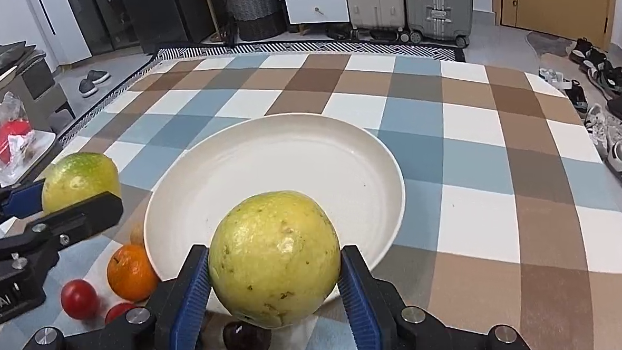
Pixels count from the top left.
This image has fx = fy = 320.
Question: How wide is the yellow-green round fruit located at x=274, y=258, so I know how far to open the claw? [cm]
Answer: 4.8 cm or so.

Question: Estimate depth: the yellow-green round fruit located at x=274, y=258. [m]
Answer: Its depth is about 0.102 m.

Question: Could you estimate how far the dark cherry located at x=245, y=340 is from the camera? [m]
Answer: Around 0.190 m.

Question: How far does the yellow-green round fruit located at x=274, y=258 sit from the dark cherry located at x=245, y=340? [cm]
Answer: Approximately 12.1 cm.

